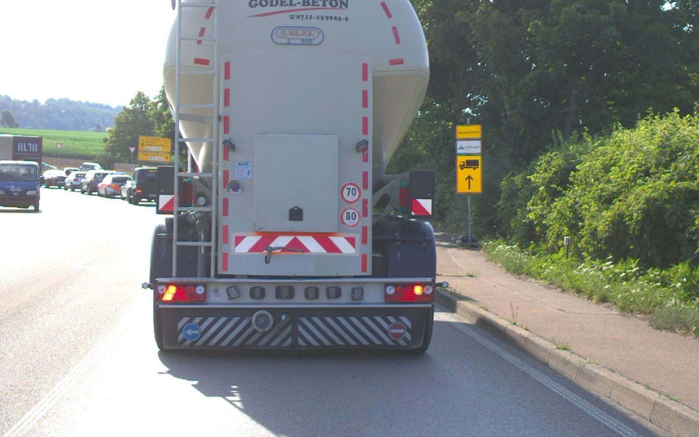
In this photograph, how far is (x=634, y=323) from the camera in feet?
48.9

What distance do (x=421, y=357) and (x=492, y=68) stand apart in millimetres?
23577

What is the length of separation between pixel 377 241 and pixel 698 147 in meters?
8.22

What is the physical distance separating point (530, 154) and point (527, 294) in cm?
1761

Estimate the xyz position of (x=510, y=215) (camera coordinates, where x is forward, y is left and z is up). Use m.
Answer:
(33.80, -3.90, 0.06)

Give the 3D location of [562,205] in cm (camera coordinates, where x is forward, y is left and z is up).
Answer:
(2599, -396, 24)

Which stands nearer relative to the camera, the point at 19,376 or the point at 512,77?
the point at 19,376

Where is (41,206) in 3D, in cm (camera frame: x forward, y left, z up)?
(5895, 1305, 52)

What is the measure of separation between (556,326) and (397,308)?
2.90m

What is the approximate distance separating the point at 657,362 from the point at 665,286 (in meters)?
5.32

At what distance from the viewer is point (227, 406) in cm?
965

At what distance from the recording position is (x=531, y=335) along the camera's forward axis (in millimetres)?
13476

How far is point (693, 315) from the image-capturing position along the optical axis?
46.2 ft

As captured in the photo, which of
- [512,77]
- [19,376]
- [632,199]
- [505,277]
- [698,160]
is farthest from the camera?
[512,77]

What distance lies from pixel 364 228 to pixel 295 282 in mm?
2180

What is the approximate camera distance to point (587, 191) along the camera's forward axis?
933 inches

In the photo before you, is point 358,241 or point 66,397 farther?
point 358,241

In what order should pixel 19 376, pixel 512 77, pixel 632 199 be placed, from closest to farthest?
pixel 19 376 → pixel 632 199 → pixel 512 77

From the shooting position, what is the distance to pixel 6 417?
9115 mm

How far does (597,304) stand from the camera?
1749 centimetres

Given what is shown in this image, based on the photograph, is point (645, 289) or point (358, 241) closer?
point (358, 241)

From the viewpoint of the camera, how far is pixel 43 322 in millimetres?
15305

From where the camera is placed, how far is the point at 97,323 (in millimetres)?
15270
